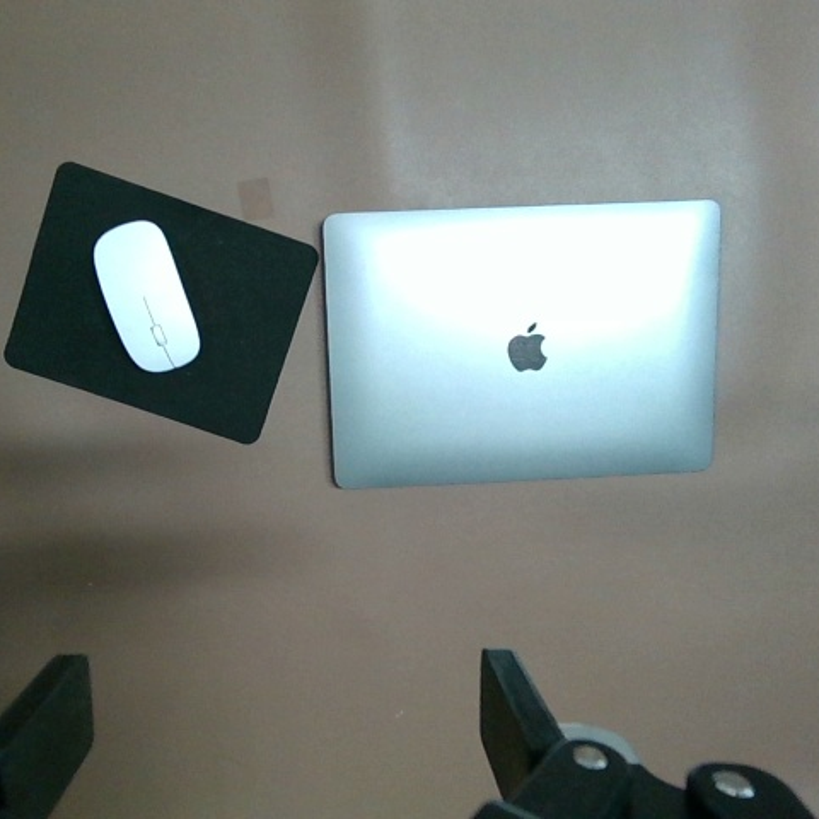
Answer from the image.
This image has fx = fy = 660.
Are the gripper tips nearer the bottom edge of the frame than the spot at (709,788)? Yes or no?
no
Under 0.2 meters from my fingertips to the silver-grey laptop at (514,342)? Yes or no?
no
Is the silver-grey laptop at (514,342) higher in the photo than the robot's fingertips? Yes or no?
yes
